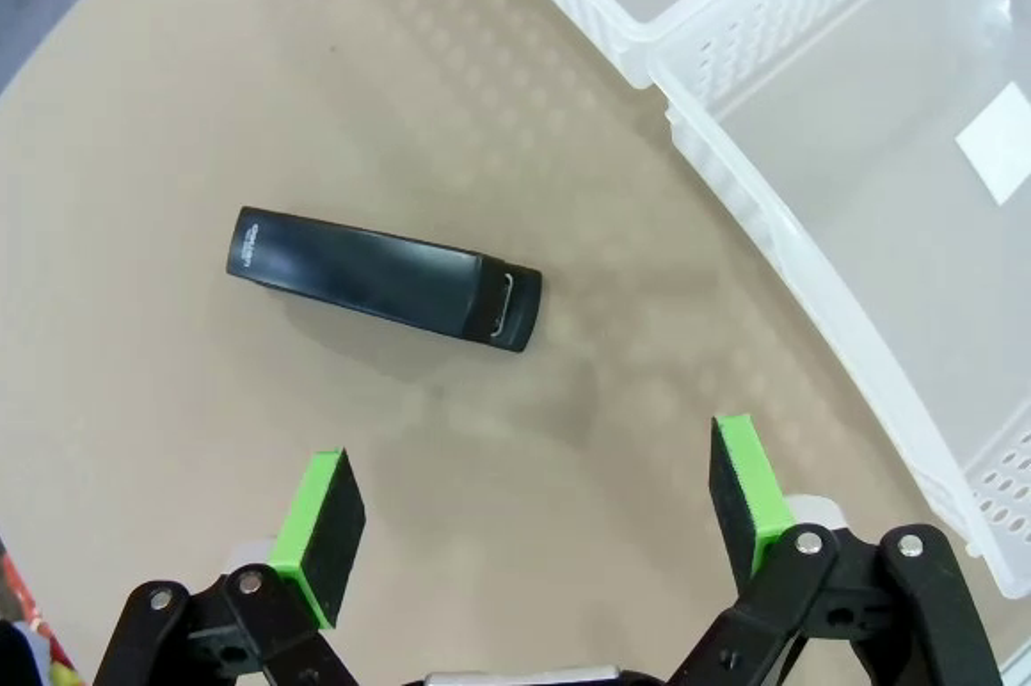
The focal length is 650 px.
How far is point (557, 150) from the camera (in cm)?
25.3
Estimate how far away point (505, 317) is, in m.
0.231
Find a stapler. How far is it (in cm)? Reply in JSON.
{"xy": [383, 279], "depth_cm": 20.8}
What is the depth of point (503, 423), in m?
0.248
